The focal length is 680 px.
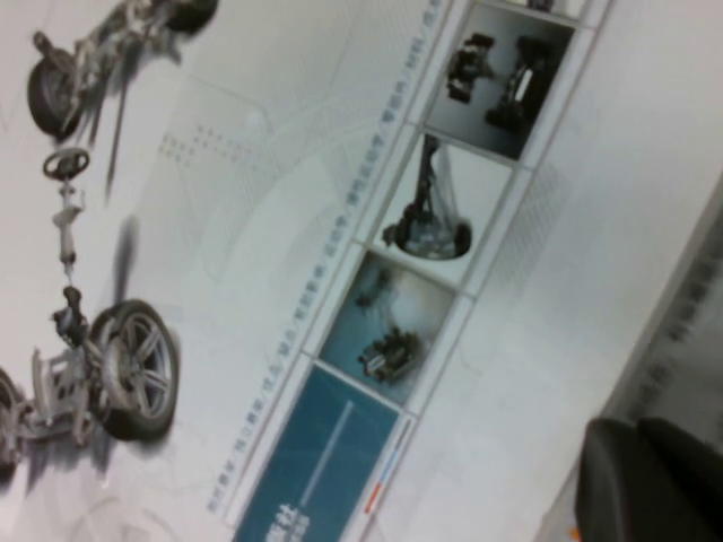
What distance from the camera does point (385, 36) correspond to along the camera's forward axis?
15.6cm

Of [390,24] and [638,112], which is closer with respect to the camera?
[638,112]

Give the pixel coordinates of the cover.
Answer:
(282, 261)

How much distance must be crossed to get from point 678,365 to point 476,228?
0.152ft

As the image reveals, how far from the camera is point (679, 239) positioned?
0.126 meters

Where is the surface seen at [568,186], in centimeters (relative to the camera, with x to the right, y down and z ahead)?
(4.1, -2.0, 13.6)

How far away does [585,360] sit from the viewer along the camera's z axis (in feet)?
0.434

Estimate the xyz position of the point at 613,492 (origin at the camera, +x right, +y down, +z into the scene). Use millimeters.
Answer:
(35, 28, 95)

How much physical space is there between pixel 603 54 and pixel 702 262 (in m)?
0.044

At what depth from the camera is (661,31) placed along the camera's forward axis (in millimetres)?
130

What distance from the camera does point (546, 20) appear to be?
0.140 metres

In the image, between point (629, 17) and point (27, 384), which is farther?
point (27, 384)

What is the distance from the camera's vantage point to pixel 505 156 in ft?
0.465

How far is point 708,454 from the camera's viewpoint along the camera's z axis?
3.96 inches

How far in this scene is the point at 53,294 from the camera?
0.198m

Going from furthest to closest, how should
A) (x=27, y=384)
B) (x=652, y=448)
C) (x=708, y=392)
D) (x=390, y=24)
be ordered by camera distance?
(x=27, y=384) → (x=390, y=24) → (x=708, y=392) → (x=652, y=448)

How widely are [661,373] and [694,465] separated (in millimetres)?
33

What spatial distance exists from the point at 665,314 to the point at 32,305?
169 mm
